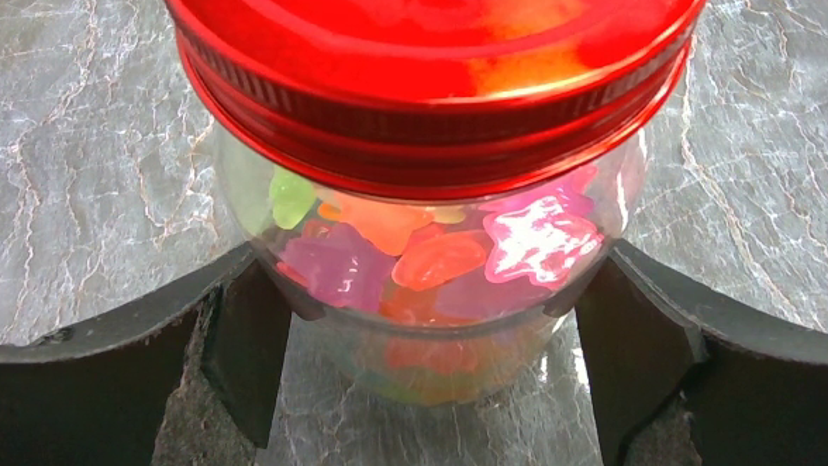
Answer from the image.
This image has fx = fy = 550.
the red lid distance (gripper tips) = 10.4 centimeters
